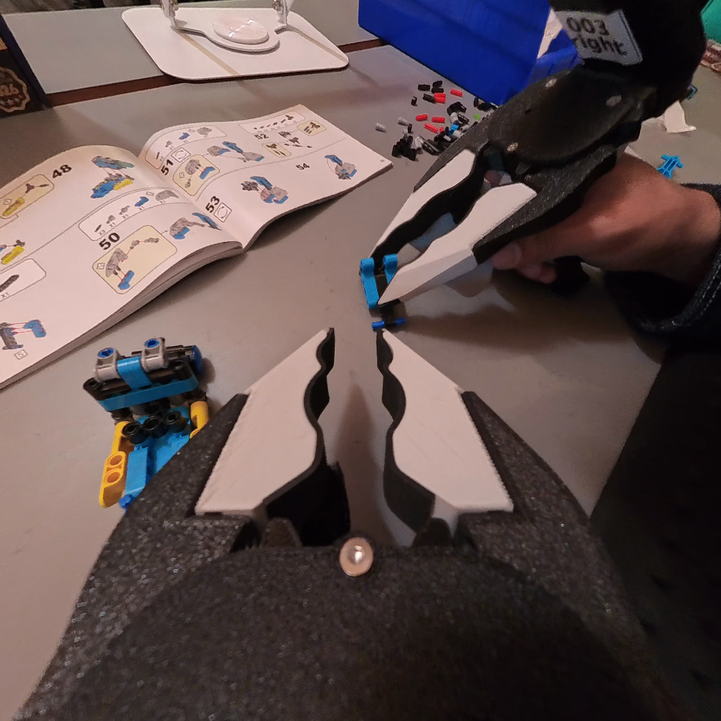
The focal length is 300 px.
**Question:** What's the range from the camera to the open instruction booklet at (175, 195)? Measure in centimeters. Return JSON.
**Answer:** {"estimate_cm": 21.6}

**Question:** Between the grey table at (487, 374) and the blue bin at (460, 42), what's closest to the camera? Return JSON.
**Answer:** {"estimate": "grey table"}

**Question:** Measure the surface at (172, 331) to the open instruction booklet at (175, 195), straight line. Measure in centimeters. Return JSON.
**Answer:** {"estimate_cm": 10.7}

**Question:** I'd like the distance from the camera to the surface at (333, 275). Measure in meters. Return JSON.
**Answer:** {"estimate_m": 0.224}

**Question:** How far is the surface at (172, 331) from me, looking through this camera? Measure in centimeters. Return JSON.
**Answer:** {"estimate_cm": 18.3}

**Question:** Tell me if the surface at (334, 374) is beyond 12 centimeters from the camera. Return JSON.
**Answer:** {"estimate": true}

